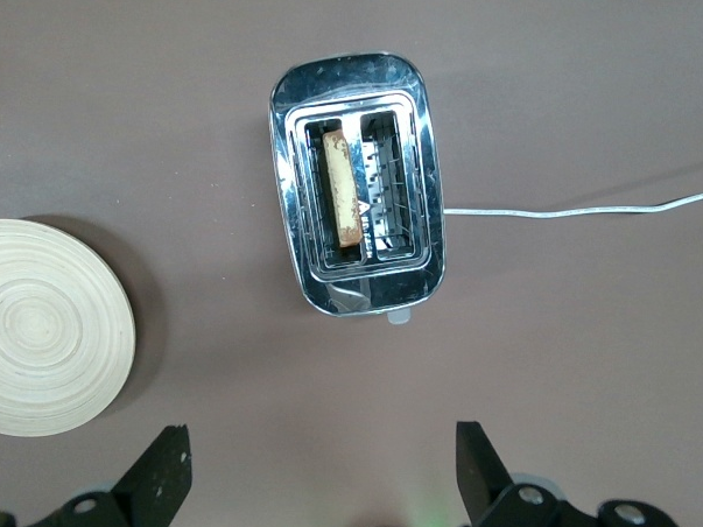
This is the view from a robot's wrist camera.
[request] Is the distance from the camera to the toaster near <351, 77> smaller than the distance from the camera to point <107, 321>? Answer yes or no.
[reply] Yes
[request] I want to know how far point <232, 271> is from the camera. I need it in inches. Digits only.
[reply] 24.5
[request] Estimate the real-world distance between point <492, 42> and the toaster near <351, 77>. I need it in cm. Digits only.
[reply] 26.9
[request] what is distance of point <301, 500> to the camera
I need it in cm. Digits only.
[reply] 68.9
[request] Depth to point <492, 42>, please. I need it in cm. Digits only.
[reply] 57.4
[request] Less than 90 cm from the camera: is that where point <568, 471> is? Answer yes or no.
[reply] Yes
